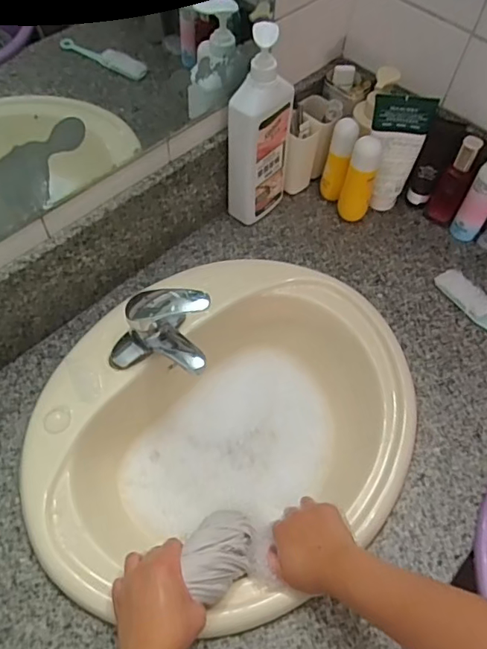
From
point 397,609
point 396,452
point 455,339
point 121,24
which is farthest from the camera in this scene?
point 121,24

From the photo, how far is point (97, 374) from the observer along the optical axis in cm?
69.5

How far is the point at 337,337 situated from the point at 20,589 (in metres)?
0.512

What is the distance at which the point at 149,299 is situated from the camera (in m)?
0.682

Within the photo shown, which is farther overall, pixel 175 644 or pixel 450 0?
pixel 450 0

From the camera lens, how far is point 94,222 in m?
0.673

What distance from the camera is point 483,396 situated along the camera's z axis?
71.0 cm

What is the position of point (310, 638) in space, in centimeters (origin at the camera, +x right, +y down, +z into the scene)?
(7.1, 33.6, 55.2)

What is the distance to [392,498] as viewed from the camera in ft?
2.071

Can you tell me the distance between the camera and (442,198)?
0.846m

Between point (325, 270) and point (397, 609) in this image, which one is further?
point (325, 270)

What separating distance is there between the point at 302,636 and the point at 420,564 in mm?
157

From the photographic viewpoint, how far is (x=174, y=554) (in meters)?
0.541

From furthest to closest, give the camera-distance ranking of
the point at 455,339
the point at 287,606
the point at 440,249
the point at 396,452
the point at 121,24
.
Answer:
the point at 121,24, the point at 440,249, the point at 455,339, the point at 396,452, the point at 287,606

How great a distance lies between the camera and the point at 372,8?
80.2 centimetres

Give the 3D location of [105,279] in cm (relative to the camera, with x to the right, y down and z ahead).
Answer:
(-20.5, -6.7, 76.6)

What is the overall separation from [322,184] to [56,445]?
592 millimetres

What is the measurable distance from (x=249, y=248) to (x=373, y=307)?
0.734 feet

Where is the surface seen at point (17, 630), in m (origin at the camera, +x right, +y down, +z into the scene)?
(-0.241, 0.326, 0.551)

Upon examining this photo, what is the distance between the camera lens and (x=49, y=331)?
734 millimetres

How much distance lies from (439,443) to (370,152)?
431mm

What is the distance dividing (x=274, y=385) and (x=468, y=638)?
46.9 centimetres
